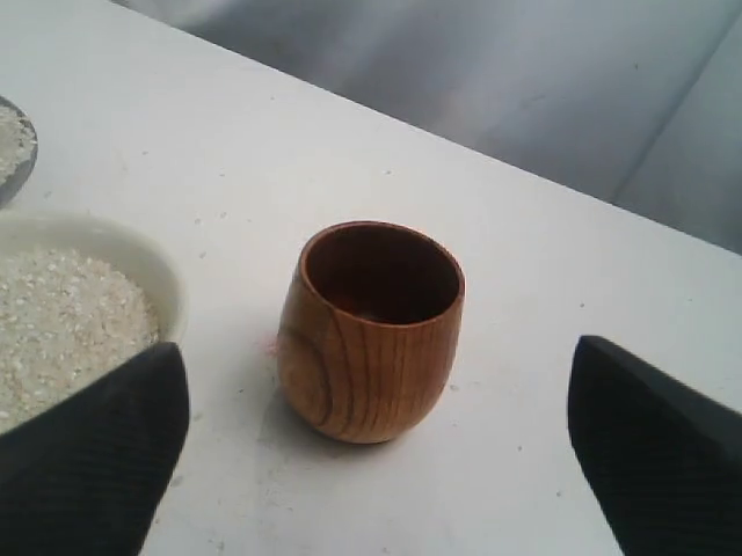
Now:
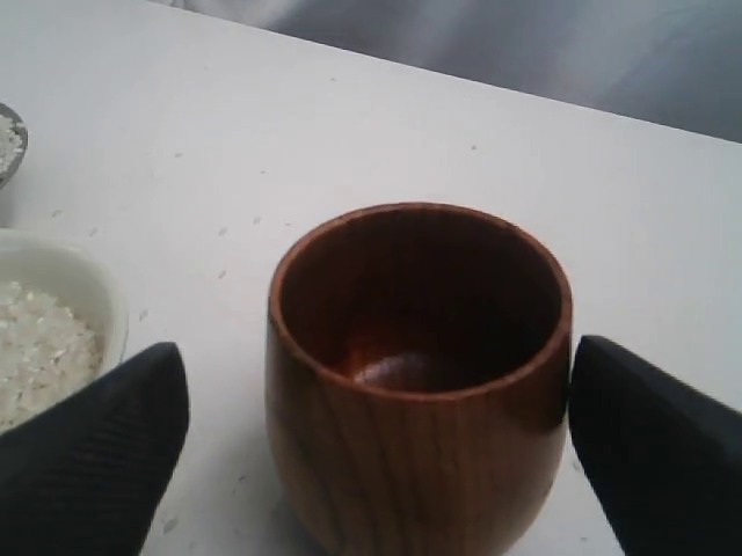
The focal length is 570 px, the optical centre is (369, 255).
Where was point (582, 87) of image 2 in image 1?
[468, 125]
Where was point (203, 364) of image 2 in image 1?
[198, 320]
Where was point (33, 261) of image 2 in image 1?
[89, 235]
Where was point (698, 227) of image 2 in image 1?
[539, 247]
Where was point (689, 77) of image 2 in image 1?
[547, 129]
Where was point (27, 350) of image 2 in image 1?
[100, 298]
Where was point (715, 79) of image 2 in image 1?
[565, 133]
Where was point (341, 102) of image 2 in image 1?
[282, 120]
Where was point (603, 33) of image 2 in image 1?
[487, 85]
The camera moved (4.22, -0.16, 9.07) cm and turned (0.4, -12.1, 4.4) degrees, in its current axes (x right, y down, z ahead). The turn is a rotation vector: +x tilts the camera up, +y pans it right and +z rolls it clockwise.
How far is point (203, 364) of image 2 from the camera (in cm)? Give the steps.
In image 1: (198, 320)
Lens distortion: small
Corrected for the turn = (198, 320) rotated by (-0.4, 12.1, -4.4) degrees = (328, 329)
Disparity in x = 328 - 203 = 125 px
Pixels from centre = 328 - 369 = -41 px
Depth = (focal length * move right - pixels from centre * move ahead) / disparity = (570 * 4.22 - (-41) * 9.07) / 125 = (2405.4 - (-371.87)) / 125 = 2777.27 / 125 = 22.2 cm
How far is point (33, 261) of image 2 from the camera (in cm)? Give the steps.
In image 1: (89, 235)
Lens distortion: small
Corrected for the turn = (89, 235) rotated by (-0.4, 12.1, -4.4) degrees = (226, 256)
Disparity in x = 226 - 33 = 193 px
Pixels from centre = 226 - 369 = -143 px
Depth = (focal length * move right - pixels from centre * move ahead) / disparity = (570 * 4.22 - (-143) * 9.07) / 193 = (2405.4 - (-1297.01)) / 193 = 3702.41 / 193 = 19.2 cm
